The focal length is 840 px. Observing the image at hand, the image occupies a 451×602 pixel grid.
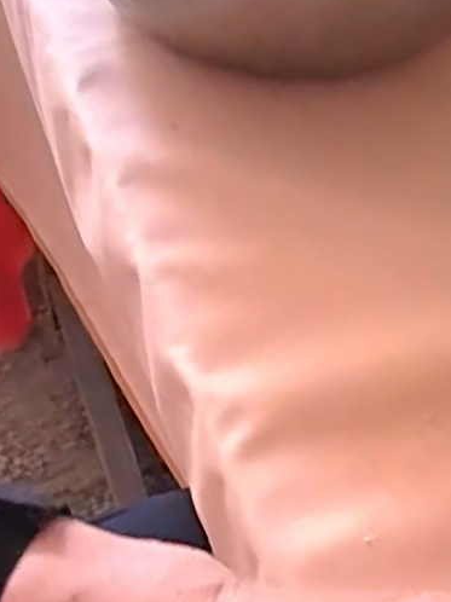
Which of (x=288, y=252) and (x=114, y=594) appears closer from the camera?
(x=114, y=594)

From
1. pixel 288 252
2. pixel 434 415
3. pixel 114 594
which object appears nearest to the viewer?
pixel 114 594

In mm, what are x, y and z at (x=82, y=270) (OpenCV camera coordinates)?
(-133, -30, 780)

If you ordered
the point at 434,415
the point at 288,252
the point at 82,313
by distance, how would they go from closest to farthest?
the point at 434,415 < the point at 288,252 < the point at 82,313

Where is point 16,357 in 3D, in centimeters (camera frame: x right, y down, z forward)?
(-30.3, 8.0, 122.5)

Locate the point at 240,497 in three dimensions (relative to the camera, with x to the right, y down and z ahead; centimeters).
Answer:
(0.6, 7.8, 34.4)

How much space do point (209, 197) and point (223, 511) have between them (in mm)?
168

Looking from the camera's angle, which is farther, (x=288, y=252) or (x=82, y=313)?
(x=82, y=313)

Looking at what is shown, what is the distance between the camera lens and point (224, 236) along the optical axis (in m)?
0.43

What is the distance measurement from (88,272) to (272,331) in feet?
1.39

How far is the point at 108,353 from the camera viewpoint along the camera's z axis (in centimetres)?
75.7

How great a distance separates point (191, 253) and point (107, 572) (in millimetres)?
202

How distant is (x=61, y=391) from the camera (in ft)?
3.84

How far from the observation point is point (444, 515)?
0.34 meters

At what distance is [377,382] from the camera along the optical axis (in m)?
0.37

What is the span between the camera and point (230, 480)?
348mm

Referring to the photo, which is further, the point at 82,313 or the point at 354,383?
the point at 82,313

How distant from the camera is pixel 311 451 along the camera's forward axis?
0.35 meters

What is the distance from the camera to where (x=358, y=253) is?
16.46 inches

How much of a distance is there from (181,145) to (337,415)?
184 millimetres

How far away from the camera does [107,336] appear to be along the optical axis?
757 mm

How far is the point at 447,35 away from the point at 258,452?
30.0cm

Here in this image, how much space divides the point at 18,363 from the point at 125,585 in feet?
3.33
